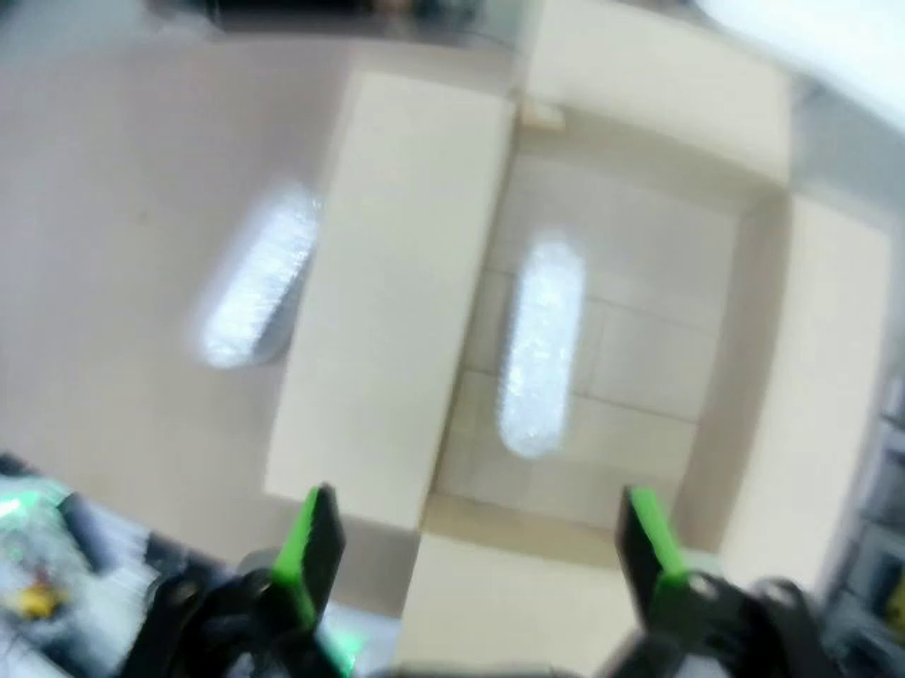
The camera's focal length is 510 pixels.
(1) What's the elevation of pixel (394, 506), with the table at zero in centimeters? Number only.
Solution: 10.9
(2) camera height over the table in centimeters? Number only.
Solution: 47.8
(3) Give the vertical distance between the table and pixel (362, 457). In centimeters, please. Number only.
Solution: 11.4
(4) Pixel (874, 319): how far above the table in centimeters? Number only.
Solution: 10.2
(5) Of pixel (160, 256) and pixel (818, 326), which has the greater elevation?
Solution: pixel (818, 326)
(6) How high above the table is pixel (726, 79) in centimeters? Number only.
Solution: 9.9
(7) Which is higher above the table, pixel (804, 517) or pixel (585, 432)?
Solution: pixel (804, 517)
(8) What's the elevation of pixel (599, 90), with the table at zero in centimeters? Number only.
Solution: 10.0
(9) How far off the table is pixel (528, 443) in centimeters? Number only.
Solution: 8.1
